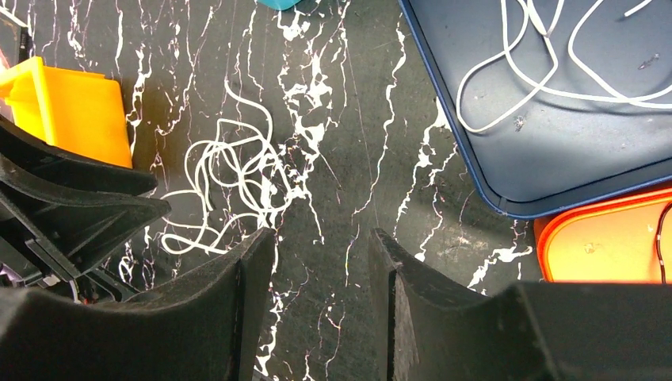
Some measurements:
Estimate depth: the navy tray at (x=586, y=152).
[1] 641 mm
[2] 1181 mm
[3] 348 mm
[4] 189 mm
[4] 189 mm
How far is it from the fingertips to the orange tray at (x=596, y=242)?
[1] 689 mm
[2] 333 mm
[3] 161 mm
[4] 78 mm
[3] 161 mm
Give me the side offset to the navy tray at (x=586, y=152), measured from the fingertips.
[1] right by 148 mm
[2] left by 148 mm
[1] right by 148 mm
